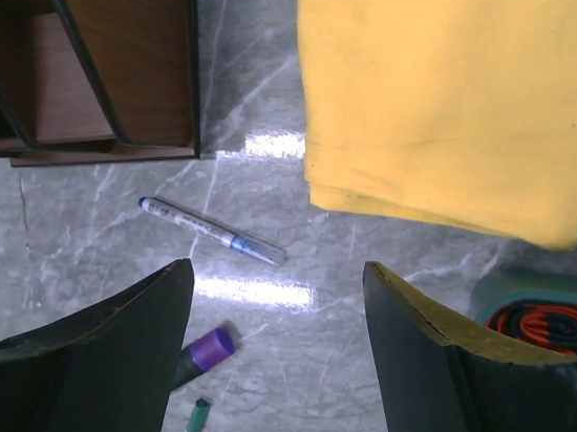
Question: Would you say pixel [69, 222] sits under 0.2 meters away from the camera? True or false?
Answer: False

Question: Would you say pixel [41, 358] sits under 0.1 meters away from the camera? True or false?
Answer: True

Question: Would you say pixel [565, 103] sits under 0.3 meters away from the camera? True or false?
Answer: True

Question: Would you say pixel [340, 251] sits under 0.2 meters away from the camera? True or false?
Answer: False

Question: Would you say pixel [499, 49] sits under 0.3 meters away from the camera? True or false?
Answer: True

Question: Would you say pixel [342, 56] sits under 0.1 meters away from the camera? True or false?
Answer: False

